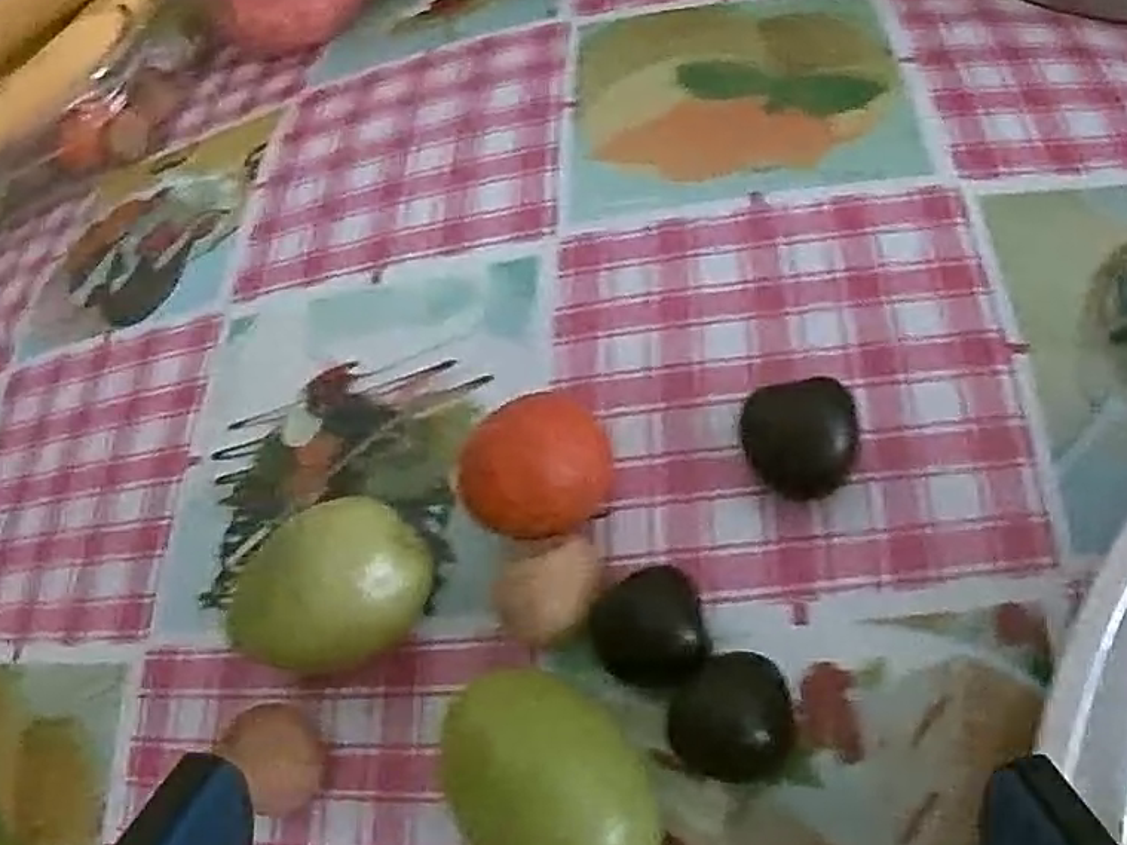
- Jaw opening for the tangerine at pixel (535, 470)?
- 3.6 centimetres
